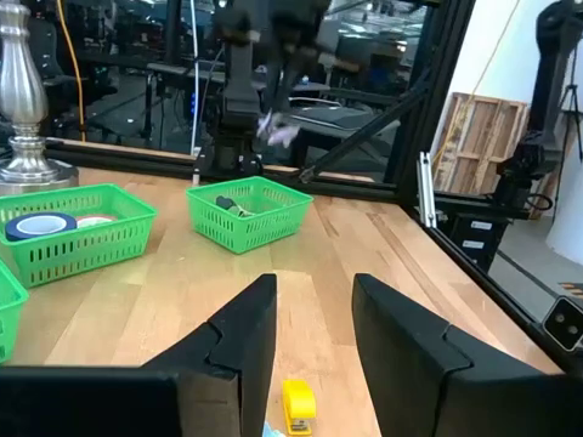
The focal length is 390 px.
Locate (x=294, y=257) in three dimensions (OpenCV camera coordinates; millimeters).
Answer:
(4, 53, 524)

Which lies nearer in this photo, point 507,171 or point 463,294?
point 463,294

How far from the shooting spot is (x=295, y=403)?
0.277 metres

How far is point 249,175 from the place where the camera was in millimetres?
750

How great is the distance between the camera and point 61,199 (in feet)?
1.497

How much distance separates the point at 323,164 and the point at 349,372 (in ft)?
1.662

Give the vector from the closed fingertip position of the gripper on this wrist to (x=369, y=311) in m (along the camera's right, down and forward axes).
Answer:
(0.012, 0.001, -0.020)

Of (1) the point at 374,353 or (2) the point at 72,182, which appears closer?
(1) the point at 374,353

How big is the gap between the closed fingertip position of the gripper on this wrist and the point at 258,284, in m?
0.020

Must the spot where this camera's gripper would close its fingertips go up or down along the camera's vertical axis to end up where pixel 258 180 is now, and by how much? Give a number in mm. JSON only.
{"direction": "up", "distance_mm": 81}

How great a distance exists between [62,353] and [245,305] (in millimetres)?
295

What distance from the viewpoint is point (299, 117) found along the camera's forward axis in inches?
47.58

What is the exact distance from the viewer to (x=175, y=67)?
4.437 feet

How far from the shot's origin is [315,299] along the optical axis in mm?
441

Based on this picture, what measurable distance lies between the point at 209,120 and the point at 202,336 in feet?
2.305

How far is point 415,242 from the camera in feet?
2.132

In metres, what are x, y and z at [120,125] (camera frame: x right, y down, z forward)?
(-1.355, -0.737, 3.069)

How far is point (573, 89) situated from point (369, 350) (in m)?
4.025

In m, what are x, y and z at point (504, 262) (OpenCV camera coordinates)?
(1.602, 0.334, 2.999)

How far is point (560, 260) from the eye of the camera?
3.231m

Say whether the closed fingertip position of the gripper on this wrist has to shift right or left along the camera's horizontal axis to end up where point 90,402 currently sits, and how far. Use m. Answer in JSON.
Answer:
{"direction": "left", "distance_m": 0.024}

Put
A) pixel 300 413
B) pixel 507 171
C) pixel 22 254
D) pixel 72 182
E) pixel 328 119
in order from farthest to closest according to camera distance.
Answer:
pixel 328 119 > pixel 507 171 > pixel 72 182 > pixel 22 254 > pixel 300 413

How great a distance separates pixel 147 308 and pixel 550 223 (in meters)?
3.893

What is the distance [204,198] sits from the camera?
0.539 meters

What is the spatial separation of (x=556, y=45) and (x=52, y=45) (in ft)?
9.084

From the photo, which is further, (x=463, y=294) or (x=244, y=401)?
(x=463, y=294)

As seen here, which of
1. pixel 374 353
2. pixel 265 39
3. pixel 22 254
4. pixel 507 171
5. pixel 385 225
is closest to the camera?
pixel 374 353
